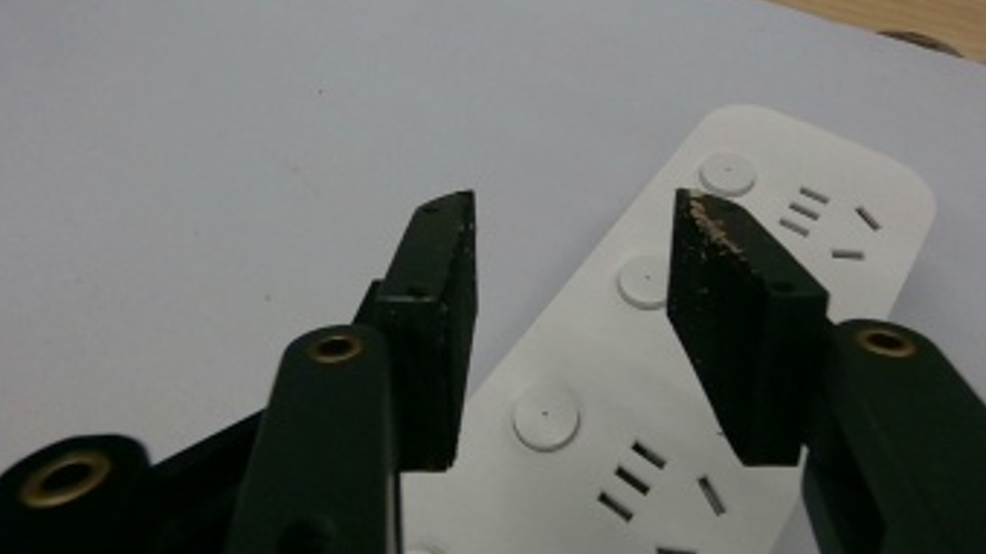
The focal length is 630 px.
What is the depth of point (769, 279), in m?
0.076
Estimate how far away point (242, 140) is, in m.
0.247
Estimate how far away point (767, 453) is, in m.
0.079
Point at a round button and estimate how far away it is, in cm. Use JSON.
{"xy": [546, 407], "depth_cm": 14.0}
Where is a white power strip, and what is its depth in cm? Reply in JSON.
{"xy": [595, 477], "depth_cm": 13.1}
